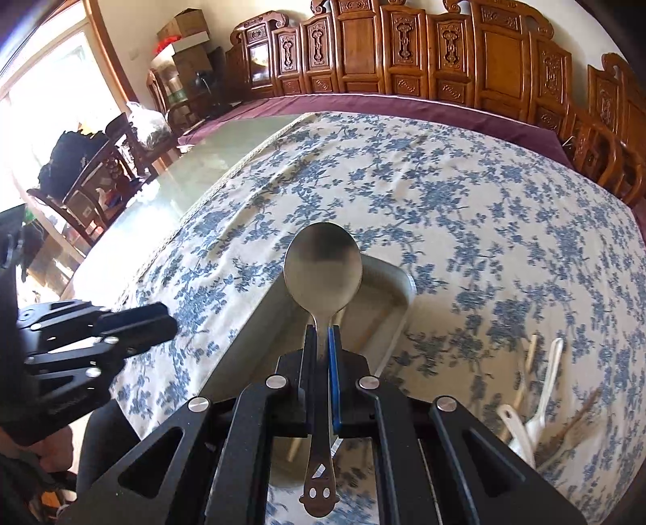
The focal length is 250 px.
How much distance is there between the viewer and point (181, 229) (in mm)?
416

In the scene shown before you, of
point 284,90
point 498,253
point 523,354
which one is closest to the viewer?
point 523,354

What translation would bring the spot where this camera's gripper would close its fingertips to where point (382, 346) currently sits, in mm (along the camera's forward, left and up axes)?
(97, -57, -34)

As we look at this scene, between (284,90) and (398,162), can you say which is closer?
(398,162)

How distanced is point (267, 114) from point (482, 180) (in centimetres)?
109.5

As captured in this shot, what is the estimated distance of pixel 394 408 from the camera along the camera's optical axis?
0.217 ft

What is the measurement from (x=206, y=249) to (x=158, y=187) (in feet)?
1.437

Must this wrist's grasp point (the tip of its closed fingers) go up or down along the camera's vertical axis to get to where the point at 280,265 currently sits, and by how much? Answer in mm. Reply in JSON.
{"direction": "up", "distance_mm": 46}

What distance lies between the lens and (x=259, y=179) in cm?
44.2

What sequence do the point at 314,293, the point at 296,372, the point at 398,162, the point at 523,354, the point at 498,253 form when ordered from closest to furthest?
the point at 296,372, the point at 314,293, the point at 523,354, the point at 498,253, the point at 398,162

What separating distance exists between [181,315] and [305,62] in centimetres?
146.7

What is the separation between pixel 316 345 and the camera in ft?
0.354

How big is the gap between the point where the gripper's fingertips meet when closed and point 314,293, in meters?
0.026

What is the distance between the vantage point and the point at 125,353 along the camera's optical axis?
4.15 inches

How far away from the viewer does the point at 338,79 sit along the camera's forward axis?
1.038 m

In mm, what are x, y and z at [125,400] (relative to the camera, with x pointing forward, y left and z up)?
(234, 277, -180)

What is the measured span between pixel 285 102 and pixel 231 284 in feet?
4.158

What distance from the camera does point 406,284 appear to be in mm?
211

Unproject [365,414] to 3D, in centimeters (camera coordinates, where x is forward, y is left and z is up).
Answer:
(6.9, -1.4, -4.5)

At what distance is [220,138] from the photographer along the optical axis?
2.234ft

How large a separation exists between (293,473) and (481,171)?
50.8 centimetres

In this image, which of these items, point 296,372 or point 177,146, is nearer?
point 296,372

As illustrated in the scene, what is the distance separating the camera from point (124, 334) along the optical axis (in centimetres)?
11.1

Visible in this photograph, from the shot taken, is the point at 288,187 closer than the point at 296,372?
No

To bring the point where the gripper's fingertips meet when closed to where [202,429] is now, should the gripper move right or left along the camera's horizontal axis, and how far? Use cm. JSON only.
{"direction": "left", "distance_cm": 3.6}

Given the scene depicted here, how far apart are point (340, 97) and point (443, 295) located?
3.817ft

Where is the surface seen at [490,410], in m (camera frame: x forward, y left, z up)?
(0.165, -0.156, -0.128)
